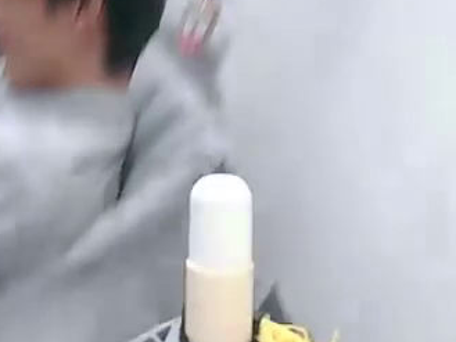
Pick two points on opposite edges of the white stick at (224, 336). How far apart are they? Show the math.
Real size ≈ 1.3 cm
Edges: (187, 336), (249, 337)
Size in pixels = √((249 − 187)² + (337 − 336)²) = 62 px
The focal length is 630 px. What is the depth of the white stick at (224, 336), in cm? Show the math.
Distance = focal length × real size ÷ size in pixels = 630 × 1.3 ÷ 62 = 13.2 cm
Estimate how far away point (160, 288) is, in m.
0.71
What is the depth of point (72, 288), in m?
0.65
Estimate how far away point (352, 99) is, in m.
1.26
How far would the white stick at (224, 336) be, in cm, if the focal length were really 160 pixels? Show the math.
Distance = focal length × real size ÷ size in pixels = 160 × 1.3 ÷ 62 = 3.4 cm
